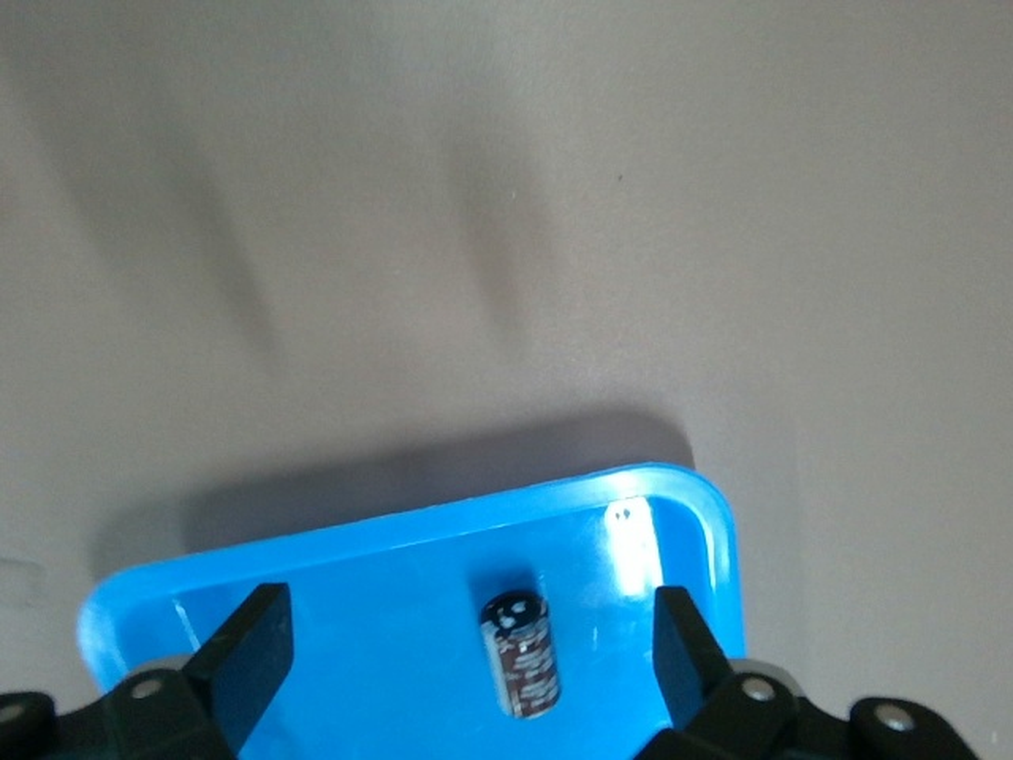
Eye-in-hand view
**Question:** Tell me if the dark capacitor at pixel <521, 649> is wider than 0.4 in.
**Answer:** yep

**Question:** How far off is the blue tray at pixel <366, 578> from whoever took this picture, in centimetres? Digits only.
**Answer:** 27.2

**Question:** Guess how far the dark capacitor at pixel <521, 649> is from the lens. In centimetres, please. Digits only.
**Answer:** 25.3

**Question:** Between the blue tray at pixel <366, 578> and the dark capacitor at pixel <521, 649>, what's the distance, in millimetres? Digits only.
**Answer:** 75

